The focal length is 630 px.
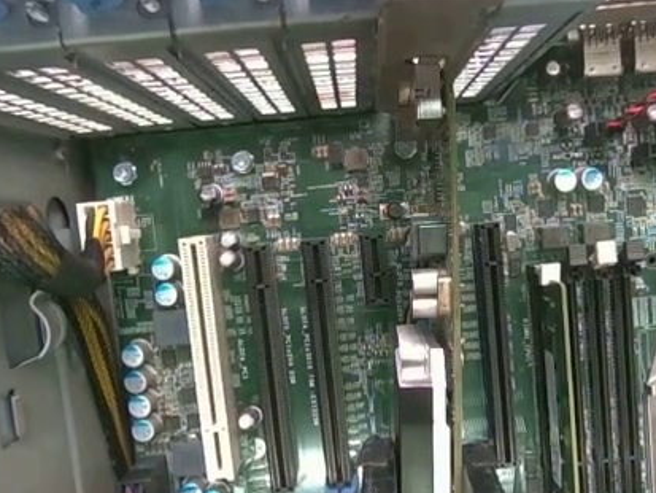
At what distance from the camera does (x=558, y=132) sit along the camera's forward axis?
222 millimetres

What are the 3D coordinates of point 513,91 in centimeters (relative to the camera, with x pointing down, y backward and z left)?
(-5.6, -22.3, -6.8)

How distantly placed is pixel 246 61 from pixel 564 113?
12.4 centimetres

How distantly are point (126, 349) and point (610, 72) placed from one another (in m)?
0.194

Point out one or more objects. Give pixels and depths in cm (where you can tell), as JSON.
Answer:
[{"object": "gpu", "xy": [424, 399]}, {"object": "green motherboard", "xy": [631, 191], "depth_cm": 22.2}]

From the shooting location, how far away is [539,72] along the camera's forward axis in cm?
21.8

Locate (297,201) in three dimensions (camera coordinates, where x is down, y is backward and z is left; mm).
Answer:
(-16, -229, 10)

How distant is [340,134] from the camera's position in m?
0.227

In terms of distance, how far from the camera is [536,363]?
0.226 metres

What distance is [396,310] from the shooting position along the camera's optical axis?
22.9 centimetres

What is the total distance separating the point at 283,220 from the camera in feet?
0.754

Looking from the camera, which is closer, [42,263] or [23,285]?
[42,263]

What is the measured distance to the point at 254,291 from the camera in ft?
0.746

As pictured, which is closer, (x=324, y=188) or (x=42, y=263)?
(x=42, y=263)

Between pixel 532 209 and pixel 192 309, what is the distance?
12.7 cm

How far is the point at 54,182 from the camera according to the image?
21.6 cm

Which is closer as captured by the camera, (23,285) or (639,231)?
(23,285)

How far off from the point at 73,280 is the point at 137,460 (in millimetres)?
92
